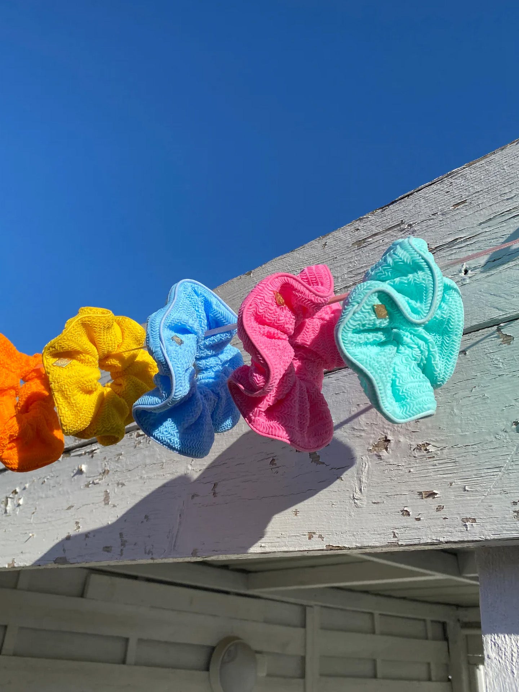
Q: What's the camera's distance to the textured fabric scrunchie at pixel column 288, row 357, in cm? Reply in plain English.
A: Judging by eye, the textured fabric scrunchie at pixel column 288, row 357 is 61.0cm from the camera.
Q: Depth comparison between the light blue scrunchie at pixel column 402, row 331 and the yellow scrunchie at pixel column 84, row 373: which is farther? Reply in plain English.
A: In this photo, of the light blue scrunchie at pixel column 402, row 331 and the yellow scrunchie at pixel column 84, row 373, the more distant one is the yellow scrunchie.
Q: Not the pixel distance, the real one: how far is the light blue scrunchie at pixel column 402, row 331 from the textured fabric scrunchie at pixel column 288, row 357, in cm? Reply in plain English.
A: The straight-line distance between the light blue scrunchie at pixel column 402, row 331 and the textured fabric scrunchie at pixel column 288, row 357 is 8.8cm.
